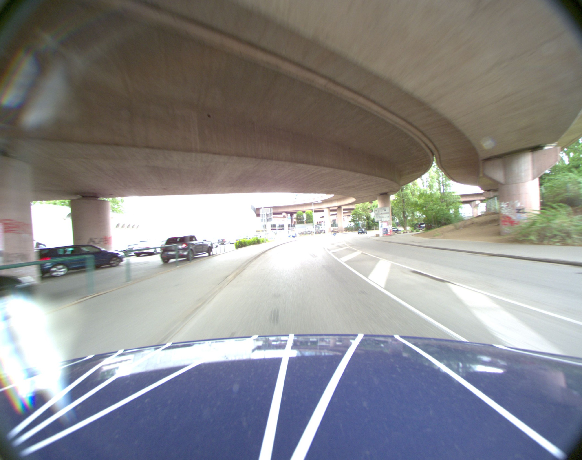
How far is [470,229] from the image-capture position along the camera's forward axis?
845 inches

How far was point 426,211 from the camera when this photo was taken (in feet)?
103

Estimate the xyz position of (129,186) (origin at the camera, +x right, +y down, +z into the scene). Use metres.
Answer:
(-9.96, -2.83, 12.53)

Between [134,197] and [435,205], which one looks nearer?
[134,197]

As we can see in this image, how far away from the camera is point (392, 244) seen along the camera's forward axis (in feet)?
65.8

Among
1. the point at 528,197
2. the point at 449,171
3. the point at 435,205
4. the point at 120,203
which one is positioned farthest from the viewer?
the point at 120,203

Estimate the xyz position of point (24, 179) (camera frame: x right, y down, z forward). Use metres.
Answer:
(-9.89, -1.94, 7.55)

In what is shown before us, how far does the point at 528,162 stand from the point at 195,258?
24491 mm

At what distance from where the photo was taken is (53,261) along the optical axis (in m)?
9.72

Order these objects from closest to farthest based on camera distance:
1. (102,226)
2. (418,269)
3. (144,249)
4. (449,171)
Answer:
(418,269) < (102,226) < (144,249) < (449,171)

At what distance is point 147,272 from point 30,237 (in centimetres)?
398

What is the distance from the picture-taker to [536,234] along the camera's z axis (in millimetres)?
12273

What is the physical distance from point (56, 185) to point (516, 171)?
2937 centimetres

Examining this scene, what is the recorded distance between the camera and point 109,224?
1404 cm

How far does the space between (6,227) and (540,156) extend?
2846 centimetres

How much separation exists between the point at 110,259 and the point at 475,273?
17.7 m

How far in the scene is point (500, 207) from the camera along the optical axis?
16.0 metres

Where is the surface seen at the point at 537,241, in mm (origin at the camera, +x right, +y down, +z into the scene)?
(14523, 526, 12101)

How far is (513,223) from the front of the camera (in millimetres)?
15159

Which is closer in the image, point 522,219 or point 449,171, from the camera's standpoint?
point 522,219

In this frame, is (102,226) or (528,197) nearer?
(102,226)

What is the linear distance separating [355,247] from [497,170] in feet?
39.7

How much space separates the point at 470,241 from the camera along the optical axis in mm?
16536
